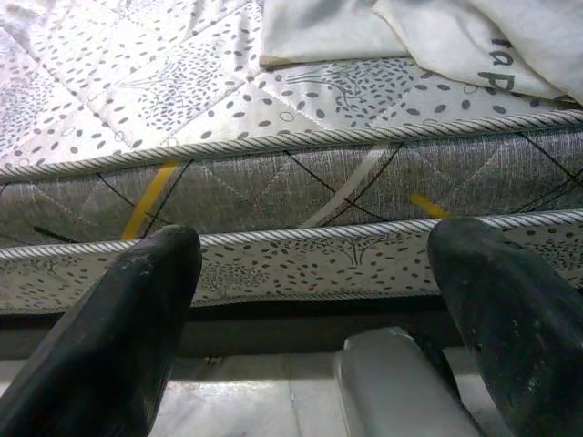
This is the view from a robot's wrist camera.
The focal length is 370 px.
Q: I'm trying to figure out how much farther back the spot at <228, 297> is than the spot at <248, 40>. Any idea?
A: Close to 6.3 cm.
Q: Measure the spot at <343, 205> to the patterned mattress side panel located at <274, 191>, straight line.
A: Roughly 4.8 cm.
Q: Tell me the distance from the viewpoint to the patterned mattress side panel located at <274, 191>.
A: Around 25.2 cm.
Q: camera to the spot at <291, 125> distance pls
A: About 24.9 cm from the camera.
Q: At what distance from the camera does the spot at <237, 399> appear?
A: Approximately 53.9 cm.
Q: Check whether the distance from the camera to the spot at <72, 152> is below 20 cm.
A: No.
Q: Please tell me the depth of the spot at <343, 205> as seen from the camera.
A: That's 25.2 cm.
Q: I'd like the distance from the camera to the spot at <321, 186>.
A: Estimated at 24.6 cm.
